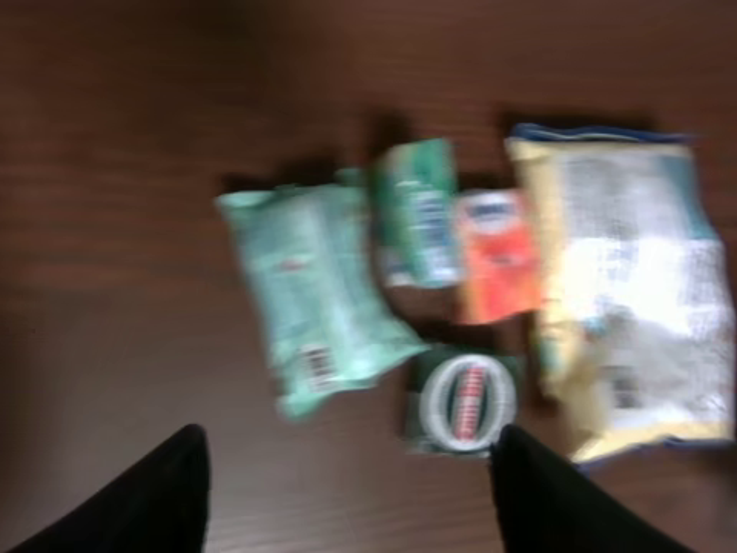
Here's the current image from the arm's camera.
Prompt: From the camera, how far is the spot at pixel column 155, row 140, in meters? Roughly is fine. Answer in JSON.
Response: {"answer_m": 0.25}

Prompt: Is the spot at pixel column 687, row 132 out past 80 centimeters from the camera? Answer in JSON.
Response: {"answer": false}

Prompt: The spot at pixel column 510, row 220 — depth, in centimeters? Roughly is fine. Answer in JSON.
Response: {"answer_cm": 29}

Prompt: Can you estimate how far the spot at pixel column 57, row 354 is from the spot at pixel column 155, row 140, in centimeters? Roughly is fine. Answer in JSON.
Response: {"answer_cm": 12}

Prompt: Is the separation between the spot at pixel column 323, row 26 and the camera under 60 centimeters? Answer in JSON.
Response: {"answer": true}

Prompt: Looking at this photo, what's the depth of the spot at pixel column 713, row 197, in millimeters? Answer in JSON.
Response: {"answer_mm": 390}

